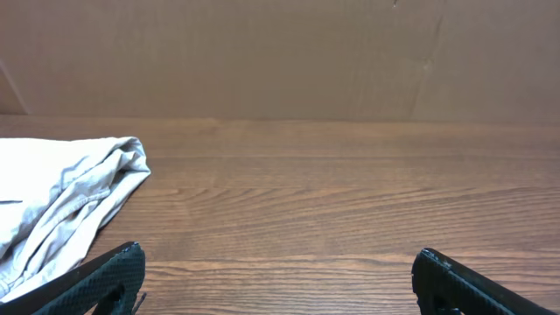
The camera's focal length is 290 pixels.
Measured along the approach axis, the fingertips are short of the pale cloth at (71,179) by 196 mm.
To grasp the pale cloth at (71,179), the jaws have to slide left.
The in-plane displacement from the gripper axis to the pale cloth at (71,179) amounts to 230 mm left and 85 mm down.
